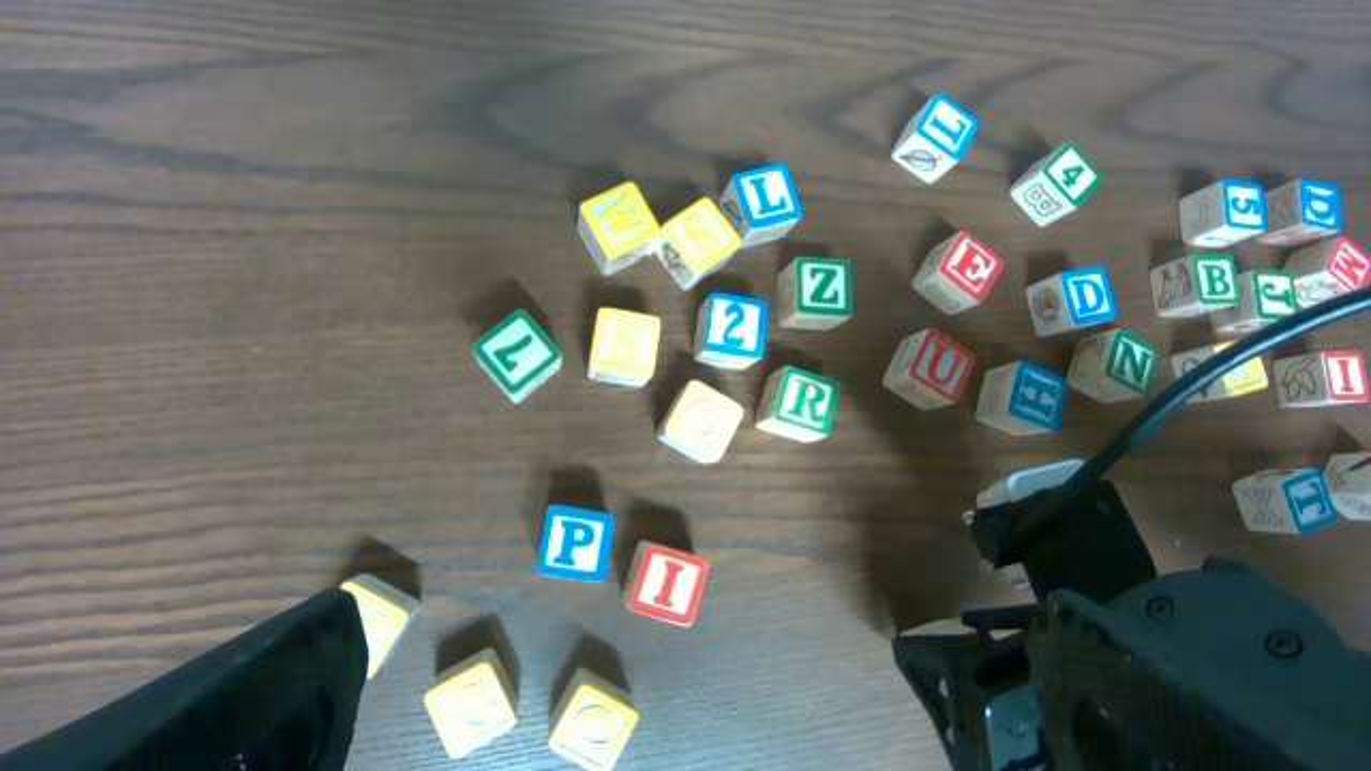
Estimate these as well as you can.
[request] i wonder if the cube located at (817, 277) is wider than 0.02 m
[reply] yes
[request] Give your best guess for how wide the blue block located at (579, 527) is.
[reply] about 0.030 m
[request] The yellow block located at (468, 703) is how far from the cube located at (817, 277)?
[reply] about 0.253 m
